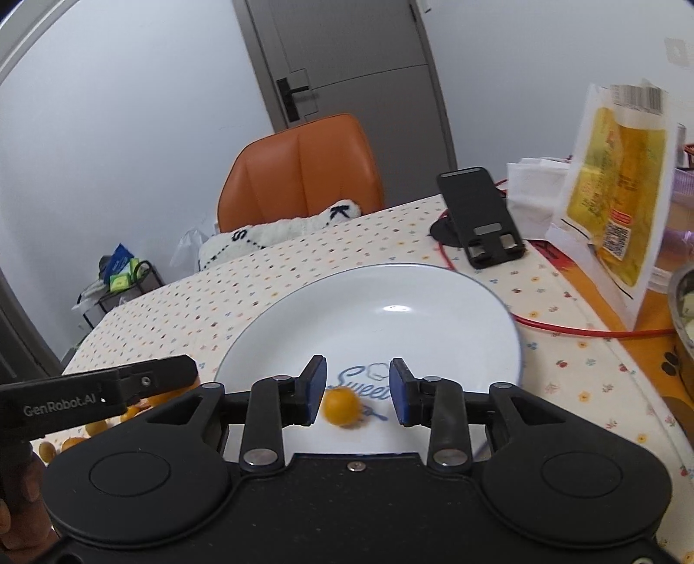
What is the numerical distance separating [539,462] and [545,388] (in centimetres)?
15.4

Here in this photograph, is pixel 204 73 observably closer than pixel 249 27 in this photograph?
No

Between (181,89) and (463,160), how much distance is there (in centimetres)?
153.4

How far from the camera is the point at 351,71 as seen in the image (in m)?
1.357

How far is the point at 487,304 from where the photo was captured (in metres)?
0.210

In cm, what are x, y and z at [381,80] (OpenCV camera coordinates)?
(12.1, -104.5, 139.6)

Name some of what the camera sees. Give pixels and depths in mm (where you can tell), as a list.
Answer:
- black phone holder [477, 213]: 319 mm
- yellow snack packet [616, 182]: 177 mm
- small orange fruit [343, 407]: 186 mm
- red cable [586, 332]
- white plate [391, 330]: 254 mm

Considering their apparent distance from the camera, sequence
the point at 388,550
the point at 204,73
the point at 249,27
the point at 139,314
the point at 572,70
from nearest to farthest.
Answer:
the point at 388,550 → the point at 139,314 → the point at 572,70 → the point at 249,27 → the point at 204,73

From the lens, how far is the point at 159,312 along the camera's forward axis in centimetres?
43.3

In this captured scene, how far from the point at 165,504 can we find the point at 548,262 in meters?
0.326

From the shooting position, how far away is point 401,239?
39.6cm

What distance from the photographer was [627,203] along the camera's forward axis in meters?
0.166

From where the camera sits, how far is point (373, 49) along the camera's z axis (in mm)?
1302

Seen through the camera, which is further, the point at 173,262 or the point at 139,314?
the point at 173,262

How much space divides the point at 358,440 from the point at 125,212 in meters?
2.003

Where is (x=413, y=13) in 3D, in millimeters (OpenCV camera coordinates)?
(287, -1402, 1199)

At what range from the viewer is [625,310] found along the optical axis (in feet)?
0.603

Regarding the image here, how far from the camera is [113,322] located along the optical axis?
0.464m
